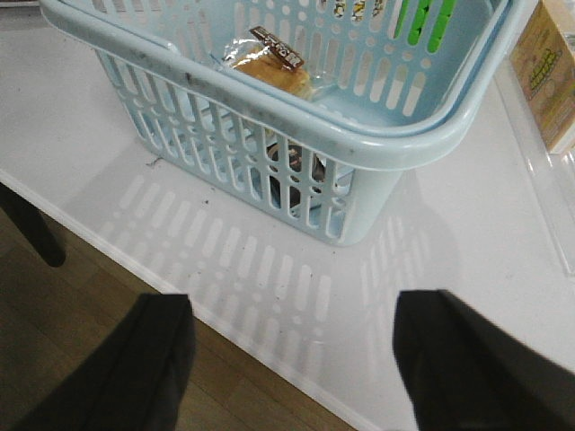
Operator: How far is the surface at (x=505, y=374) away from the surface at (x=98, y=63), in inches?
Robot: 22.3
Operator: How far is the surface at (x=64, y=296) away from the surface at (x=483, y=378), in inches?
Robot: 51.9
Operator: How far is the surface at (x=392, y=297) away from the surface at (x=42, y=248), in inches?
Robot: 42.7
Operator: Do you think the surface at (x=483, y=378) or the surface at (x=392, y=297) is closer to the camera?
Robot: surface at (x=483, y=378)
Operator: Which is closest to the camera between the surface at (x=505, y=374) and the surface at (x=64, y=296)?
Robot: surface at (x=505, y=374)
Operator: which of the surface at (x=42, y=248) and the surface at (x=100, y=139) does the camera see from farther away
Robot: surface at (x=42, y=248)
